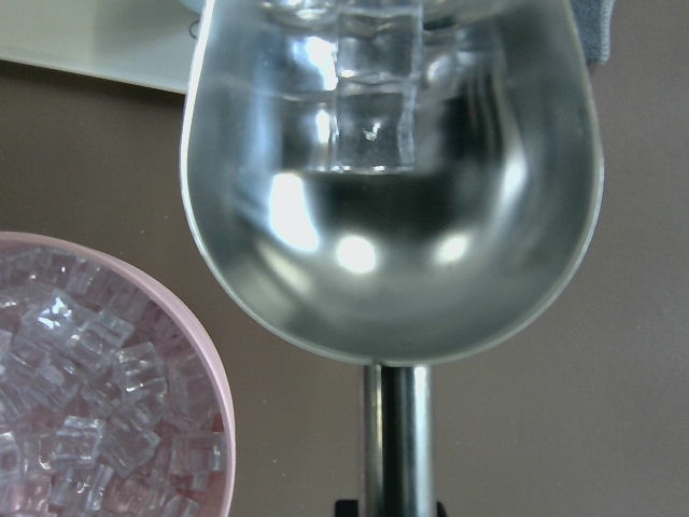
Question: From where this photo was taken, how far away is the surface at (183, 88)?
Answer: 298 mm

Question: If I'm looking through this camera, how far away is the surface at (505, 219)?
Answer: 135 mm

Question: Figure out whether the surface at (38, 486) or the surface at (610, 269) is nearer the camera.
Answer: the surface at (38, 486)

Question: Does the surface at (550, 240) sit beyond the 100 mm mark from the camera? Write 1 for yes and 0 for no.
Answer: 1

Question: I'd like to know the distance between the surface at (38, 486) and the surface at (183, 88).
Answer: 236 mm

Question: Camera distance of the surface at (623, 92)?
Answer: 308 mm

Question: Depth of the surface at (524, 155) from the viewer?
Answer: 139 mm

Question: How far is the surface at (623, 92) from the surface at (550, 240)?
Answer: 232 mm

